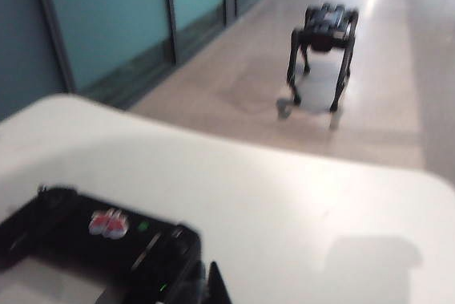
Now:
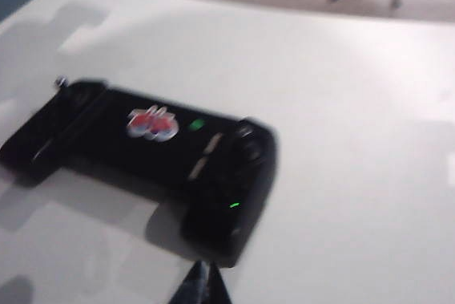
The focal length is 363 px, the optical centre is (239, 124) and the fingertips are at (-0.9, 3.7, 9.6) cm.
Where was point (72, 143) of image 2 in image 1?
[44, 236]
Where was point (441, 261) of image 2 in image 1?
out of view
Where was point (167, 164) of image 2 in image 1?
[116, 256]
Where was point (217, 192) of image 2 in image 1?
[151, 278]
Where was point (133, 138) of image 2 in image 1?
[93, 235]
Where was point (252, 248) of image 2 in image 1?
out of view
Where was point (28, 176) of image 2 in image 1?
[3, 261]
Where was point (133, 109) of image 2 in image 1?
[95, 211]
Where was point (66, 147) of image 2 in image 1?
[39, 239]
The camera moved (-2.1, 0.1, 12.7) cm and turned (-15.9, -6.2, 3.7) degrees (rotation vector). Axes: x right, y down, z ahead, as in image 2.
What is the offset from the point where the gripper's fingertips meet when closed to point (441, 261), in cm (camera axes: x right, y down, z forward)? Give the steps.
Same point in image 1: out of view, so can't triangulate
Depth ≈ 23.4 cm
Right of the camera ≈ 12.9 cm
Down from the camera ≈ 8.7 cm
Offset = (right, down, depth) − fingertips = (12.9, 8.7, 23.4) − (-0.9, 3.7, 9.6) = (13.8, 5.0, 13.8) cm
Would the fingertips close on that exact spot? no
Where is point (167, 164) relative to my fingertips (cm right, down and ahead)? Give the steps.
Same point in image 1: (116, 256)
Lens distortion: small, but the shift is too small to rely on once the turn is undone
Depth ≈ 27.6 cm
Right of the camera = (x − centre x) × depth / focal length = (167 − 239) × 27.6 / 363 = -5.5 cm
Down from the camera = (y − centre y) × depth / focal length = (164 − 124) × 27.6 / 363 = 3.0 cm
Offset = (right, down, depth) − fingertips = (-5.5, 3.0, 27.6) − (-0.9, 3.7, 9.6) = (-4.6, -0.7, 18.0) cm
Would the fingertips close on that exact spot? no
